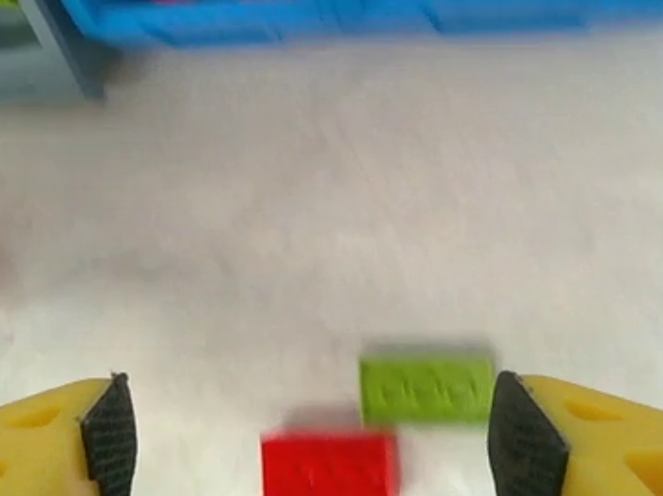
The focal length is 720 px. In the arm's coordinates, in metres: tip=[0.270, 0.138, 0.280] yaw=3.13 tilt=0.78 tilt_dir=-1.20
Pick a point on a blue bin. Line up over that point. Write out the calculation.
Blue bin: pixel (453, 8)
Going straight down, the gripper lands at: (506, 351)
Offset right in the picture ~ -0.006 m
Offset up in the picture ~ 0.150 m
Picture right, in the arm's axes = (cos(yaw), sin(yaw)) = (cos(3.13), sin(3.13)) = (-1.000, 0.012)
Picture up, in the arm's axes = (-sin(yaw), cos(yaw)) = (-0.012, -1.000)
Move = offset right * picture right + offset up * picture up = -0.006 * (-1.000, 0.012) + 0.150 * (-0.012, -1.000) = (0.004, -0.150) m
New position = tip + move = (0.270, 0.138) + (0.004, -0.150) = (0.274, -0.012) m
Length of the move = sqrt(0.004**2 + (-0.150)**2) = 0.150 m
Lined up already (within 0.02 m)? 0.150 >= 0.02, so no
